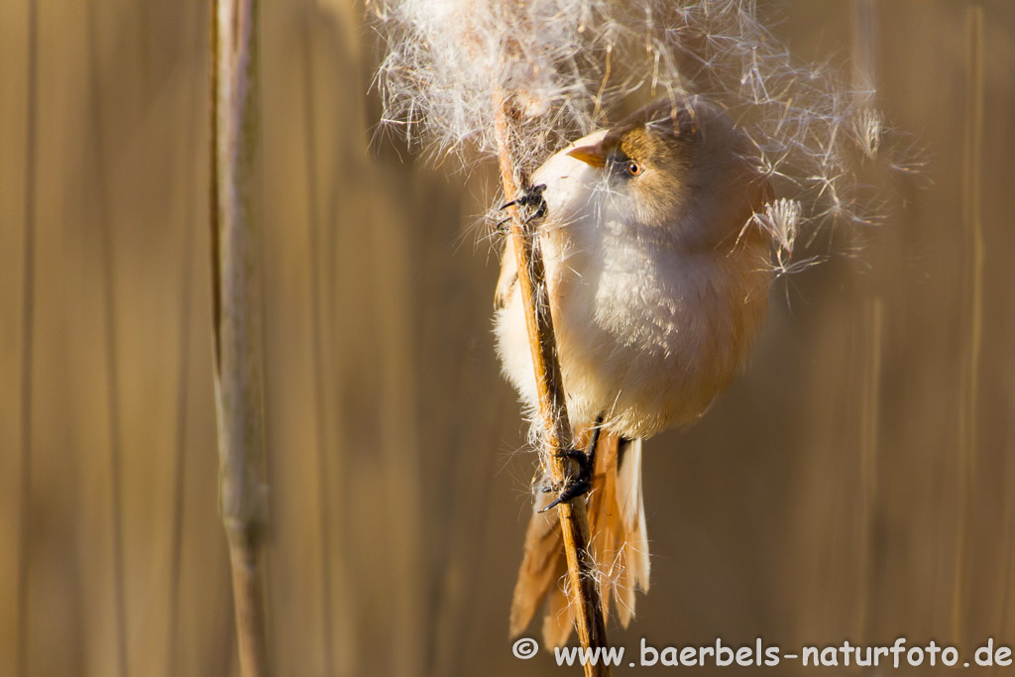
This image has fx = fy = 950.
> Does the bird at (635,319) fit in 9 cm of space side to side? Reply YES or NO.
YES
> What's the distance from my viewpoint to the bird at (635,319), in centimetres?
Around 20.9 cm
